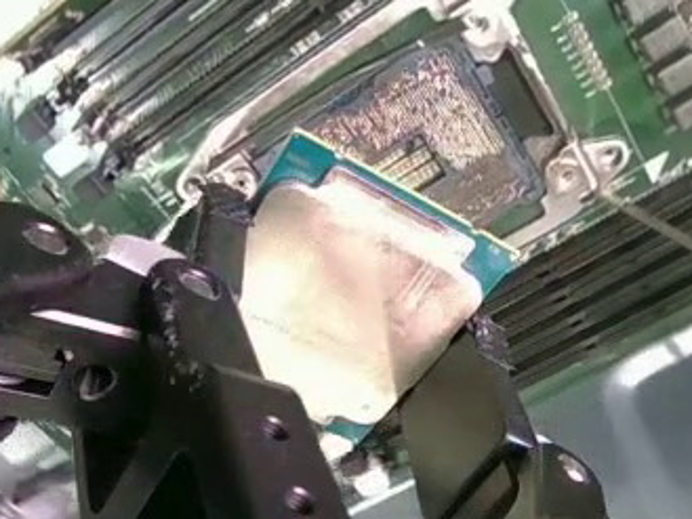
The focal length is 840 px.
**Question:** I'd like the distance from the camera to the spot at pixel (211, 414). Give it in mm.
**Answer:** 83

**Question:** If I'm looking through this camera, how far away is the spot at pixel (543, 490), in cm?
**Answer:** 11.1

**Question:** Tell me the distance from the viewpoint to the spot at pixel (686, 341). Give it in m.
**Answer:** 0.253

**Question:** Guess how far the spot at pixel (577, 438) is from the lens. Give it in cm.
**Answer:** 24.6

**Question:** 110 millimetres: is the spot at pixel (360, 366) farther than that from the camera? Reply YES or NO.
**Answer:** YES

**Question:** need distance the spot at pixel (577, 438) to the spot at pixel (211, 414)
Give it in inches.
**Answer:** 7.3

